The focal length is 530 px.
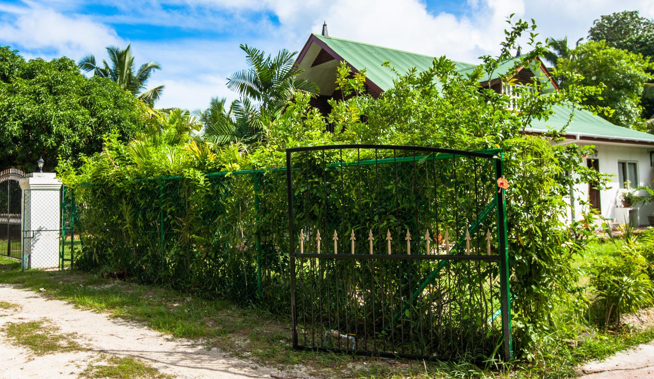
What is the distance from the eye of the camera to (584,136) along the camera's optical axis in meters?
16.7

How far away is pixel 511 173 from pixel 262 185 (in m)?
3.13

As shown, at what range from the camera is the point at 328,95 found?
18.2 m

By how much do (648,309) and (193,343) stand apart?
212 inches

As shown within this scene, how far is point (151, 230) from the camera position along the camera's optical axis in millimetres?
9114

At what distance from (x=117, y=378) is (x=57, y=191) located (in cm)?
830

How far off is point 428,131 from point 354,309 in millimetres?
1993

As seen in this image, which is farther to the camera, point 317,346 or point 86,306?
point 86,306

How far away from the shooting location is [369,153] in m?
5.81

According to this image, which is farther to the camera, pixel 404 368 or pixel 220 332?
pixel 220 332

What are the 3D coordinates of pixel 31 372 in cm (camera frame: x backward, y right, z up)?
(-473, -271, -168)

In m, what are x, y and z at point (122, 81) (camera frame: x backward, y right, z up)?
(-29.87, -11.86, 6.26)

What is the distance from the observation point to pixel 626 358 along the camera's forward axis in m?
5.24

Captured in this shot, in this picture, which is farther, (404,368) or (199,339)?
(199,339)

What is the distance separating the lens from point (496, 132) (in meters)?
5.19

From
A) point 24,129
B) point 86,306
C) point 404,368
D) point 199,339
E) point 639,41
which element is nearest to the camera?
point 404,368

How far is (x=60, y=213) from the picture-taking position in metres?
11.7

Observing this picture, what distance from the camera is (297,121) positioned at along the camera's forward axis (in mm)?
7075

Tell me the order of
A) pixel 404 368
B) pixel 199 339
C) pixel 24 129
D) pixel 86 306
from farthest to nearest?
1. pixel 24 129
2. pixel 86 306
3. pixel 199 339
4. pixel 404 368

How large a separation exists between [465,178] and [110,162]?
24.5 ft

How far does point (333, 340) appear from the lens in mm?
5481

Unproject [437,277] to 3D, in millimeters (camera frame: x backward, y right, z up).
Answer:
(-5199, 1032, -824)

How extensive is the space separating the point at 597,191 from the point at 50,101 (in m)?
18.7
